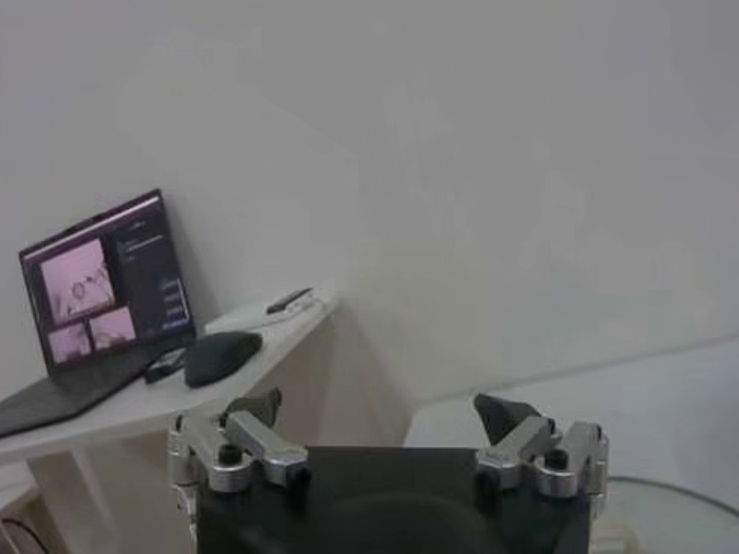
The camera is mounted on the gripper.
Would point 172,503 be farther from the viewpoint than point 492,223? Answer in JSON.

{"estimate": true}

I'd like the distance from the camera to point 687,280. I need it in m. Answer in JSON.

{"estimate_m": 0.625}

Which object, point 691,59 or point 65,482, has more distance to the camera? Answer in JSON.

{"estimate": "point 65,482"}

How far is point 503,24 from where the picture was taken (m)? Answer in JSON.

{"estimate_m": 0.622}

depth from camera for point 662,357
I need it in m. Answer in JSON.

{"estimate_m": 0.635}

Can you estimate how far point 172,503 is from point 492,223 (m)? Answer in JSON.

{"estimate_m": 0.809}

